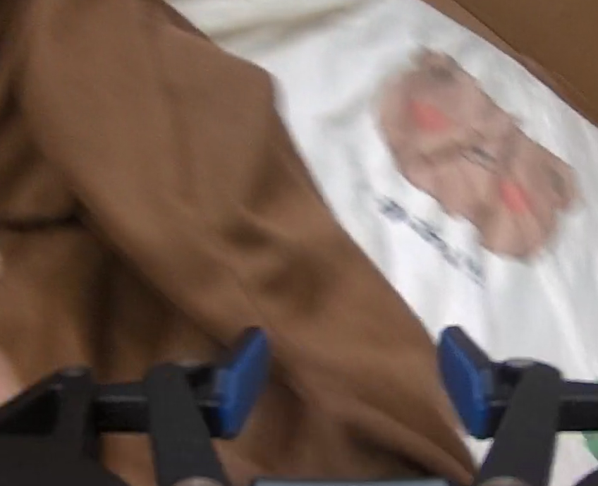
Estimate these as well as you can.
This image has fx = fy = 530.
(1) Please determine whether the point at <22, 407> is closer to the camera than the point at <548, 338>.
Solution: Yes
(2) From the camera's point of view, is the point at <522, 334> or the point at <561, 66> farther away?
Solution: The point at <561, 66>
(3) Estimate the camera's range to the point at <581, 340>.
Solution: ~364 mm
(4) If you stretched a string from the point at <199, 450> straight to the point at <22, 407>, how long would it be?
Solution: ~39 mm
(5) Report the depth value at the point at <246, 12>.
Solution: ~409 mm
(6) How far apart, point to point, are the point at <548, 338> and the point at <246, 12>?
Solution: ~359 mm
